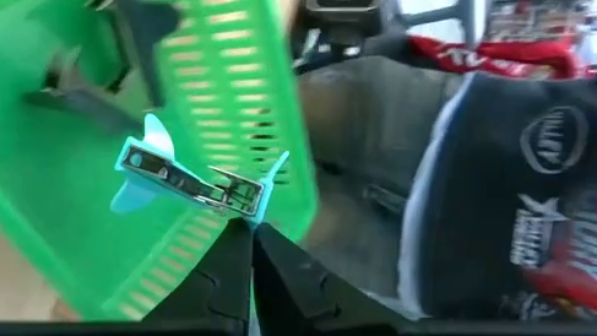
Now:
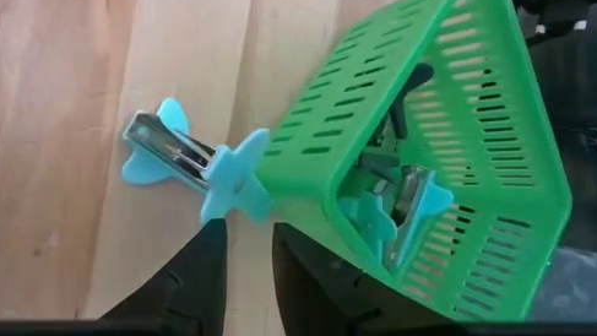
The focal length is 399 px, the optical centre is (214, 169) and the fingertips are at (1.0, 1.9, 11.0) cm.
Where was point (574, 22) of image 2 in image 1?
[348, 47]
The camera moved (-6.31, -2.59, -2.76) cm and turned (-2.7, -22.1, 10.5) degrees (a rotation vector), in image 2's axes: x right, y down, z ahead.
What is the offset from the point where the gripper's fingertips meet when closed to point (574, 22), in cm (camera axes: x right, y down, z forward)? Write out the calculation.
In image 1: (348, 47)
Lens distortion: small
Without the rotation = (348, 47) rotated by (2.7, 22.1, -10.5) degrees = (524, -51)
Shift in y = -51 - 22 = -73 px
Pixels from centre = -51 - 169 = -220 px
Depth = (focal length * move down - pixels from centre * move ahead) / shift = (399 * (-2.59) - (-220) * (-2.76)) / (-73) = (-1033.41 - 607.2) / (-73) = -1640.61 / (-73) = 22.5 cm
Right of the camera ≈ 20.6 cm
Down from the camera ≈ -8.4 cm
From the fingertips = (right, down, depth) - fingertips = (20.6, -8.4, 22.5) - (1.0, 1.9, 11.0) = (19.6, -10.3, 11.5) cm
Between the fingers? no
